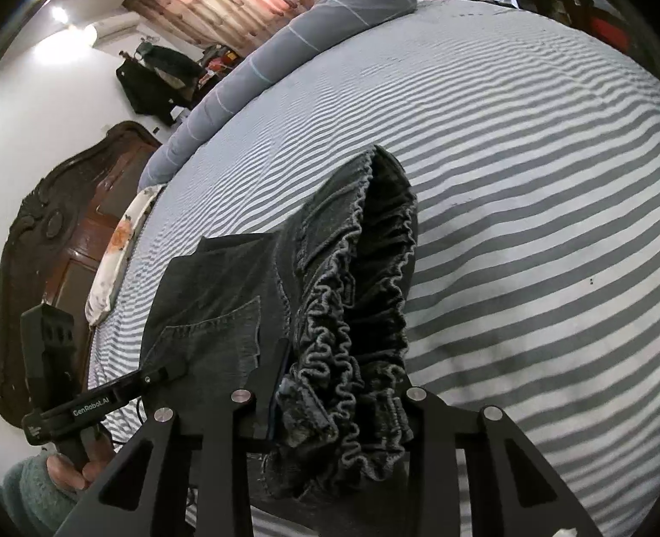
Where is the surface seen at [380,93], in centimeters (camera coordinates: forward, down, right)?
(29.5, -23.9, 6.9)

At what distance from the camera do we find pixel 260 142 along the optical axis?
44.3cm

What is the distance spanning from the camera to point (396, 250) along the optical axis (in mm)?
103

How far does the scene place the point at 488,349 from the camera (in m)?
0.11

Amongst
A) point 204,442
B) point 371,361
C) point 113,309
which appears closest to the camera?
point 204,442

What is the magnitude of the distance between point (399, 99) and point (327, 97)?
0.556 feet

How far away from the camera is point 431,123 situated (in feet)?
0.69

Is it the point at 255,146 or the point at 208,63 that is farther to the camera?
the point at 208,63

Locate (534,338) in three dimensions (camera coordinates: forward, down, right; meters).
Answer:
(0.098, 0.034, 0.102)

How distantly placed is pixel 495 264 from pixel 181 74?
265.2 cm

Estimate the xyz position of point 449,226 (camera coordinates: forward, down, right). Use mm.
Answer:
(155, -27, 77)

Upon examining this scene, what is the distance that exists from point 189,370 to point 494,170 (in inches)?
11.12

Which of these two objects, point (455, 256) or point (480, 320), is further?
point (455, 256)

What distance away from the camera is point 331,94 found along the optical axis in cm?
37.9

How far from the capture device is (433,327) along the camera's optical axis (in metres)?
0.13

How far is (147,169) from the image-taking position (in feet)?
3.33

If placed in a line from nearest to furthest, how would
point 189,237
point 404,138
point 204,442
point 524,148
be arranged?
1. point 204,442
2. point 524,148
3. point 404,138
4. point 189,237

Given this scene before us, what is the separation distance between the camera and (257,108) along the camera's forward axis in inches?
25.50

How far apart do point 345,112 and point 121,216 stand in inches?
59.39

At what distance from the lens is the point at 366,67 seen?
375 millimetres

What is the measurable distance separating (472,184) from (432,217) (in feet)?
0.13

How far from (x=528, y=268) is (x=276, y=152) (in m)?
0.37

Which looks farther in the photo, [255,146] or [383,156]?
[255,146]
